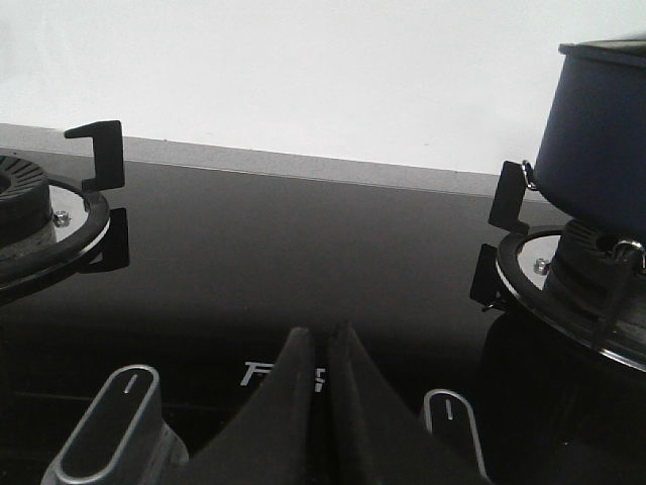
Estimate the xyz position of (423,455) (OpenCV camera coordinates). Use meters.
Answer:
(0.012, 0.029, 0.062)

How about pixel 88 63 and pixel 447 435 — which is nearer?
pixel 447 435

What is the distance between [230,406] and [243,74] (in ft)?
1.305

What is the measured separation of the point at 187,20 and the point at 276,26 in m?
0.090

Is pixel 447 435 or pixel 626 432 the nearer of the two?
pixel 447 435

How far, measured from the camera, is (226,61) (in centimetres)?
52.5

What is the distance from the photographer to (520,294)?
30.4 centimetres

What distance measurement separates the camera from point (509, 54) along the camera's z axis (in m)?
0.513

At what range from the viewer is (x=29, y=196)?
302 millimetres

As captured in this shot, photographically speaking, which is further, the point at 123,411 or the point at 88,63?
the point at 88,63

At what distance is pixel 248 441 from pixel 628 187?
0.241 meters

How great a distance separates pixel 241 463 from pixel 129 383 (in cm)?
11.2

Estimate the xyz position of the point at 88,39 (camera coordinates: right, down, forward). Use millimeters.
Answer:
(-243, -189, 520)

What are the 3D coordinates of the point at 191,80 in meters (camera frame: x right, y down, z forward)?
(-0.142, -0.152, 0.535)

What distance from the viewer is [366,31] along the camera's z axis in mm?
510

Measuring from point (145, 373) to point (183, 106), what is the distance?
17.15 inches

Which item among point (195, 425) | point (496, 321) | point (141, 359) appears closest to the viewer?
point (195, 425)

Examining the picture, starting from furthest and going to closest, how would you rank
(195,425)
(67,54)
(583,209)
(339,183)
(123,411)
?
(67,54)
(339,183)
(583,209)
(195,425)
(123,411)

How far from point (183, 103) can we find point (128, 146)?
2.91 inches

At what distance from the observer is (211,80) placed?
1.753ft

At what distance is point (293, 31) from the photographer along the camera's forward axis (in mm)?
511

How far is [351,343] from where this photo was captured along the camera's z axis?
98 mm

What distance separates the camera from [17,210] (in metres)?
0.294
